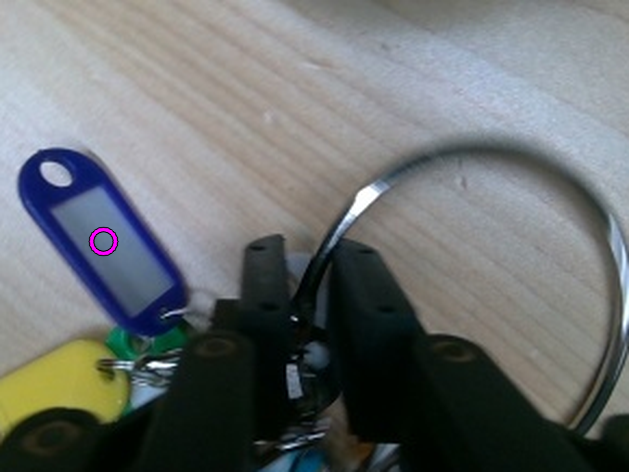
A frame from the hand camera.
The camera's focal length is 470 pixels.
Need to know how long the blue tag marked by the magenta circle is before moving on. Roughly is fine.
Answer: 0.05 metres
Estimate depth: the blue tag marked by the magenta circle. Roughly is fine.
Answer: 0.10 metres
